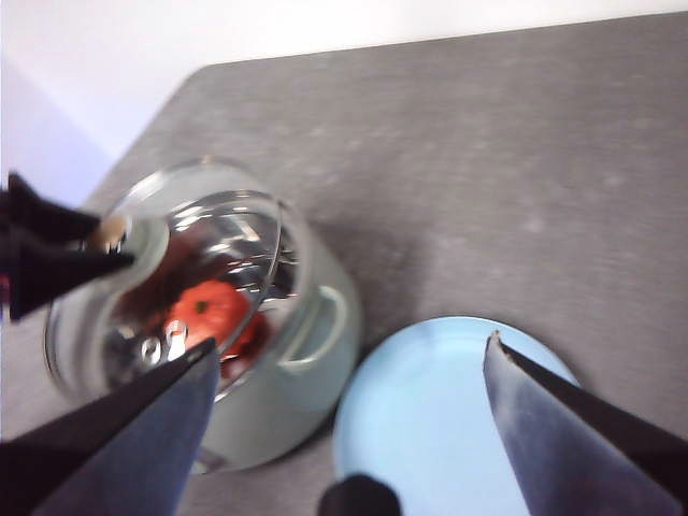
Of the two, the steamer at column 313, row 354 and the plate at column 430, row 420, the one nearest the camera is the steamer.
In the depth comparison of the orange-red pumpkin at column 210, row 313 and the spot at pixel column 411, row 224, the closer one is the orange-red pumpkin at column 210, row 313.
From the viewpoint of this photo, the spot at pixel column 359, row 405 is forty-three centimetres away.
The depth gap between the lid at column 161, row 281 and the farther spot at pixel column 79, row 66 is seventy centimetres.
